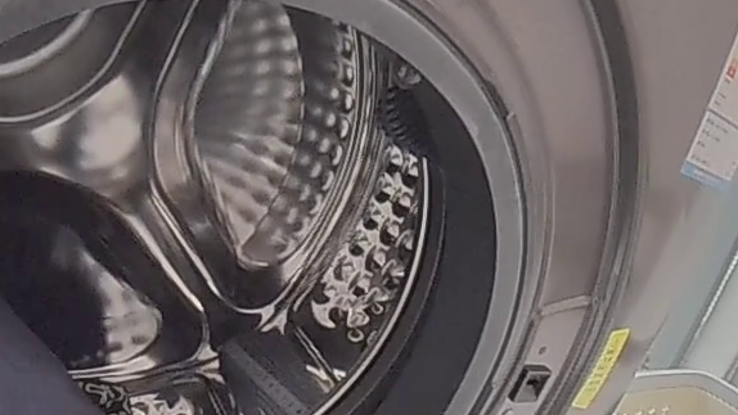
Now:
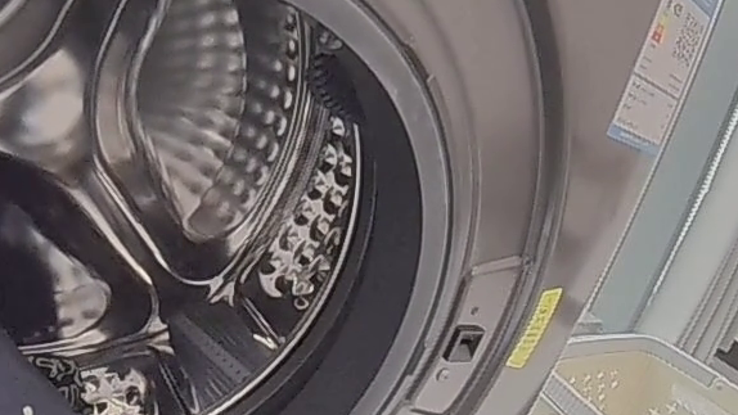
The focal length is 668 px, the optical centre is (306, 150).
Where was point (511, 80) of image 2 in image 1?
[587, 116]
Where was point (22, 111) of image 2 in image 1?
[80, 135]
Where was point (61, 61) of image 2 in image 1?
[119, 86]
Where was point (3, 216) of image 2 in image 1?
[55, 239]
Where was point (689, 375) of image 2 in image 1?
out of view
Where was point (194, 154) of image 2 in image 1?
[249, 181]
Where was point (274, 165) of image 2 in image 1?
[329, 193]
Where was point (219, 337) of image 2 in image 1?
[271, 367]
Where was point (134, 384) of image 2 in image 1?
[182, 412]
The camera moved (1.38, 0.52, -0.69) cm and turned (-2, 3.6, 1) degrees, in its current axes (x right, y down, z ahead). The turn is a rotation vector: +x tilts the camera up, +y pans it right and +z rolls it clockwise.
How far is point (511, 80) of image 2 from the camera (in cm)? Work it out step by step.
In image 1: (587, 116)
Lens distortion: too large to triangulate
Estimated depth ≈ 30.6 cm
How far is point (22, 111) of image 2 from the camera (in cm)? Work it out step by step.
In image 1: (80, 135)
Lens distortion: too large to triangulate
Estimated depth ≈ 46.6 cm
